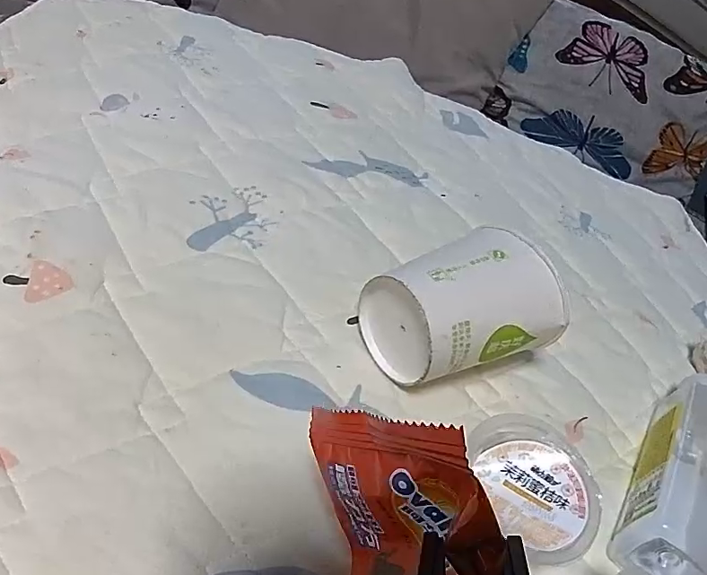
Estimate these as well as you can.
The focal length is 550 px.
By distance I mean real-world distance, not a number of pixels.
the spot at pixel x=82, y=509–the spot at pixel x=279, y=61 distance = 40.2 cm
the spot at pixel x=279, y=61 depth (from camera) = 46.7 cm
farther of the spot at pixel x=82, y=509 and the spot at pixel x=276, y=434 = the spot at pixel x=276, y=434
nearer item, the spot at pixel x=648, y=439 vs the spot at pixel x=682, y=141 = the spot at pixel x=648, y=439
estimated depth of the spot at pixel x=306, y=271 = 30.0 cm
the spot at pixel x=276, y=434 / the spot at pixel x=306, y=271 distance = 10.1 cm
